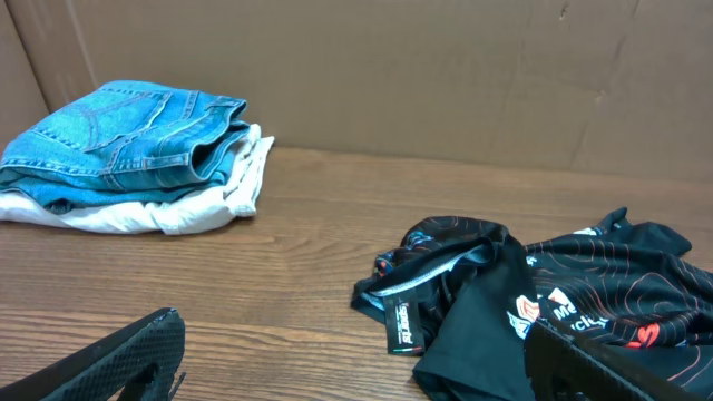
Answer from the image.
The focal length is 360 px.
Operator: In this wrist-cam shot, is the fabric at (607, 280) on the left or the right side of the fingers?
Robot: right
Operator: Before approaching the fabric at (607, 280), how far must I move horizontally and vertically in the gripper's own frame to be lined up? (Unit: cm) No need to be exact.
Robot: 24 to the right, 15 down
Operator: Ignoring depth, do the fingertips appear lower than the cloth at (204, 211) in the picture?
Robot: yes
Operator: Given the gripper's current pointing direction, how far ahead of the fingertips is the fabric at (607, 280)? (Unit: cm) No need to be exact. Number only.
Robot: 21
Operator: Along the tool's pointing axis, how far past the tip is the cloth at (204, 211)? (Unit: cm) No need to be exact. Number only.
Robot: 26
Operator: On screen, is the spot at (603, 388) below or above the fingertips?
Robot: below
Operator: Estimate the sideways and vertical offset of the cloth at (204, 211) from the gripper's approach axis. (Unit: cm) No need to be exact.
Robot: 16 to the left, 10 down
